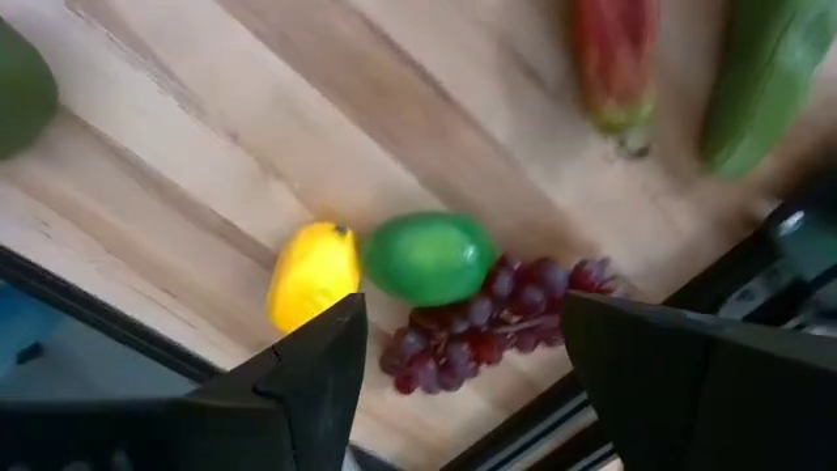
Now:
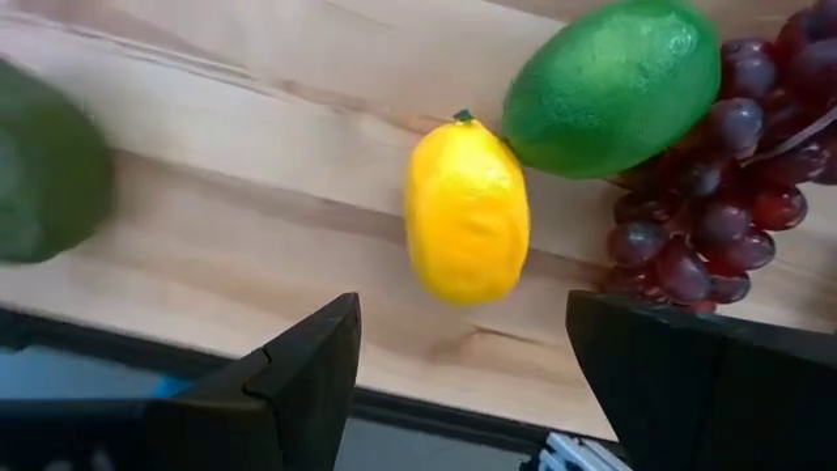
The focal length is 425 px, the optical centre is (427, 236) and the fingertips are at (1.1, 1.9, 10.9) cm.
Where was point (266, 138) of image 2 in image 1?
[197, 158]
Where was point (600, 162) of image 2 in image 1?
[407, 297]
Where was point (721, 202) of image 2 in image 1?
[461, 340]
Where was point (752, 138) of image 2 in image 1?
[483, 319]
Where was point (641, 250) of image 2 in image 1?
[410, 347]
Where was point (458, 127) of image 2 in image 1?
[335, 236]
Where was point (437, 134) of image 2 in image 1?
[320, 231]
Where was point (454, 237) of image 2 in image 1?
[298, 302]
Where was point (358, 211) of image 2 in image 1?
[246, 236]
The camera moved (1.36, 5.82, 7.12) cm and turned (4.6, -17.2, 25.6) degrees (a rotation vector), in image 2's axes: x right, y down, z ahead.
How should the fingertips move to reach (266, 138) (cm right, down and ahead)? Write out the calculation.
Match in image 1: (197, 158)
Lens distortion: small
Corrected for the turn = (197, 158) rotated by (-4.6, 17.2, -25.6) degrees = (337, 267)
Disparity in y = 267 − 138 = 129 px
Pixels from centre = 267 − 236 = 31 px
Depth = (focal length × move down − pixels from centre × move ahead) / disparity = (425 × 5.82 − 31 × 7.12) / 129 = (2473.5 − 220.72) / 129 = 2252.78 / 129 = 17.5 cm
Right of the camera = (x − centre x) × depth / focal length = (266 − 427) × 17.5 / 425 = -6.6 cm
Down from the camera = (y − centre y) × depth / focal length = (138 − 236) × 17.5 / 425 = -4.0 cm
From the fingertips = (right, down, depth) − fingertips = (-6.6, -4.0, 17.5) − (1.1, 1.9, 10.9) = (-7.7, -5.9, 6.6) cm
Between the fingers? no
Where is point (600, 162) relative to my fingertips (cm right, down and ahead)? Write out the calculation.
Match in image 1: (407, 297)
Lens distortion: small
Corrected for the turn = (407, 297) rotated by (-4.6, 17.2, -25.6) degrees = (572, 308)
Disparity in y = 308 − 162 = 146 px
Pixels from centre = 308 − 236 = 72 px
Depth = (focal length × move down − pixels from centre × move ahead) / disparity = (425 × 5.82 − 72 × 7.12) / 146 = (2473.5 − 512.64) / 146 = 1960.86 / 146 = 13.4 cm
Right of the camera = (x − centre x) × depth / focal length = (600 − 427) × 13.4 / 425 = 5.5 cm
Down from the camera = (y − centre y) × depth / focal length = (162 − 236) × 13.4 / 425 = -2.3 cm
From the fingertips = (right, down, depth) − fingertips = (5.5, -2.3, 13.4) − (1.1, 1.9, 10.9) = (4.4, -4.2, 2.5) cm
Between the fingers? no
